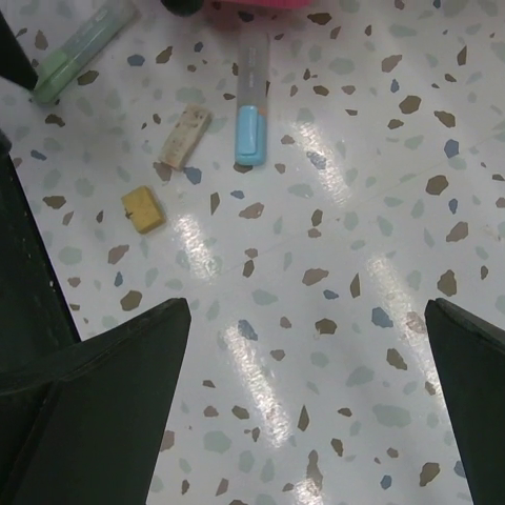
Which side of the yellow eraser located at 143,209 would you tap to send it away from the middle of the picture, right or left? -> right
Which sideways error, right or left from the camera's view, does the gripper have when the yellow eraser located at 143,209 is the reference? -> right
